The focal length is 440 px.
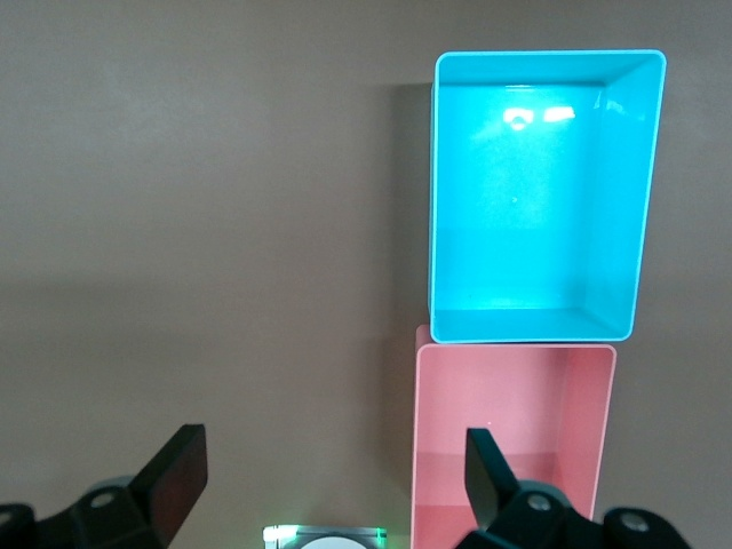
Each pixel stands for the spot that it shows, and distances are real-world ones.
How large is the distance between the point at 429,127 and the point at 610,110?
0.23 m

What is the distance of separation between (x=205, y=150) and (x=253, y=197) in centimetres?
8.5

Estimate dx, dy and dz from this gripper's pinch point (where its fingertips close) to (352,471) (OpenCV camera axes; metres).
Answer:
(-0.014, 0.242, 0.516)

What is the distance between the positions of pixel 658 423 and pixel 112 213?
2.765 ft

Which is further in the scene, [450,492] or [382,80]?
[450,492]

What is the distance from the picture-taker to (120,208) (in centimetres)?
59.2

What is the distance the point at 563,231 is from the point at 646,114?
0.555ft

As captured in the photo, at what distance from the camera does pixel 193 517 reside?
69.9 cm

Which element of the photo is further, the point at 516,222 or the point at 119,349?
the point at 119,349

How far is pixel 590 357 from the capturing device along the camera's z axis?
0.58m

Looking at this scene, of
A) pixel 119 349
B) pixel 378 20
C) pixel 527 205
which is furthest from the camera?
pixel 119 349

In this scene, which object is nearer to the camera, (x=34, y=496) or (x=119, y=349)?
(x=119, y=349)

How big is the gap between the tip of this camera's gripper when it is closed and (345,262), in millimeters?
451

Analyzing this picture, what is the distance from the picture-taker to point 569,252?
60.3 cm

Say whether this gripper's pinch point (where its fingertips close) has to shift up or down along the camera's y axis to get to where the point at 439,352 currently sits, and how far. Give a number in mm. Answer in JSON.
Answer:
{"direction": "down", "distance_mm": 50}

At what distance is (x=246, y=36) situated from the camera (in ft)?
1.79

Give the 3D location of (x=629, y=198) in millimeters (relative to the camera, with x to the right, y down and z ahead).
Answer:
(307, -92, 517)

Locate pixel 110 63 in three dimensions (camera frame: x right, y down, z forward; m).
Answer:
(-0.325, -0.268, 0.552)

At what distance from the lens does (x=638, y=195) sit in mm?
499

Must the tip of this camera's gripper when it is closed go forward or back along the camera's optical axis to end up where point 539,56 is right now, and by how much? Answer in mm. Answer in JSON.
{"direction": "forward", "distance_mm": 302}

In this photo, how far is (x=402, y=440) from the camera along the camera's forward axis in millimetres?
668

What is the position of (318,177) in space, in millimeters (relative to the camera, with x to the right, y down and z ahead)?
(-66, -130, 582)

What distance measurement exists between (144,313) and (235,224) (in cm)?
18.6

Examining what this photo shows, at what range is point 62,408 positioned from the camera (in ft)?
2.16

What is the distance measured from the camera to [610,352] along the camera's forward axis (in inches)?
21.42

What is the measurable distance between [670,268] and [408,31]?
47.4 centimetres

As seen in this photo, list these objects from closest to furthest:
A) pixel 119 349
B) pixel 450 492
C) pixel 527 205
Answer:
1. pixel 527 205
2. pixel 119 349
3. pixel 450 492
